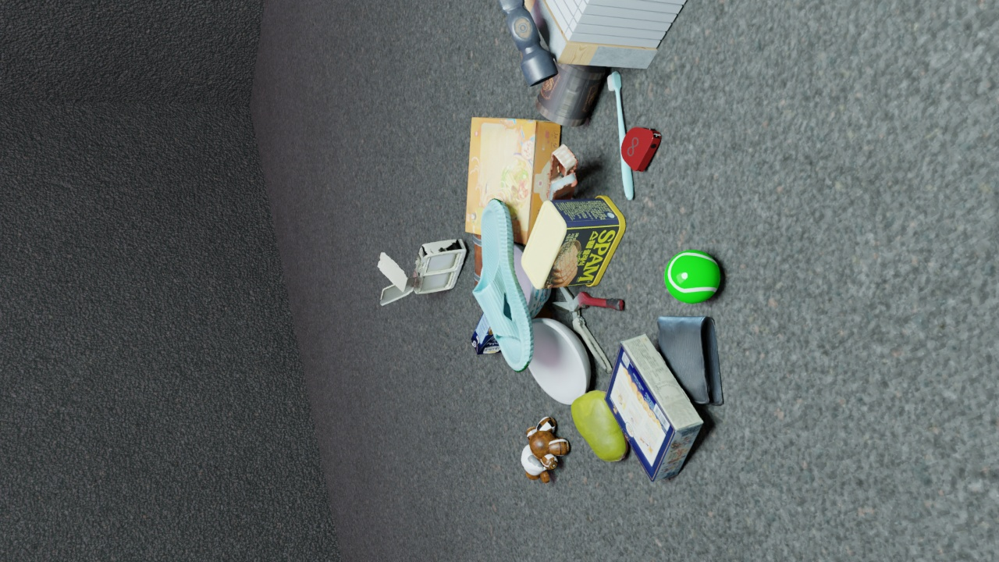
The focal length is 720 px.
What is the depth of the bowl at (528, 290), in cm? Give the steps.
Edge pixels: (515, 245), (539, 312)
True size ≈ 12.0 cm
Size in pixels = √((539 − 515)² + (312 − 245)²) = 71 px
Depth = focal length × true size / size in pixels = 720 × 12.0 / 71 = 121.7 cm
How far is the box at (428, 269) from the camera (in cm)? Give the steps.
Edge pixels: (378, 268), (467, 249)
True size ≈ 18.7 cm
Size in pixels = √((467 − 378)² + (268 − 249)²) = 91 px
Depth = focal length × true size / size in pixels = 720 × 18.7 / 91 = 148.0 cm
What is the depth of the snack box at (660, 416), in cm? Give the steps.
Edge pixels: (619, 349), (684, 461)
True size ≈ 17.2 cm
Size in pixels = √((684 − 619)² + (461 − 349)²) = 129 px
Depth = focal length × true size / size in pixels = 720 × 17.2 / 129 = 96.0 cm
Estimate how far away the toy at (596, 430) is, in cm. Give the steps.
Edge pixels: (583, 394), (613, 461)
True size ≈ 11.1 cm
Size in pixels = √((613 − 583)² + (461 − 394)²) = 73 px
Depth = focal length × true size / size in pixels = 720 × 11.1 / 73 = 109.5 cm
